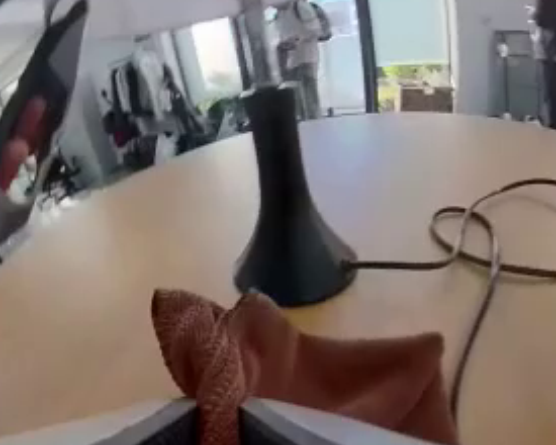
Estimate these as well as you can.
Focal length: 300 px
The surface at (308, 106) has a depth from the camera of 3.0m.
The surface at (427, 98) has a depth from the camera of 3.0m.
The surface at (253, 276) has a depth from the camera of 0.2m.
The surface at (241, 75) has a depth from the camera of 3.8m.
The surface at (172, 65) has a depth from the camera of 3.7m.
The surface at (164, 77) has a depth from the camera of 3.6m.
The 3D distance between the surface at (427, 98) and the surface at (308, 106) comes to 1.2m.
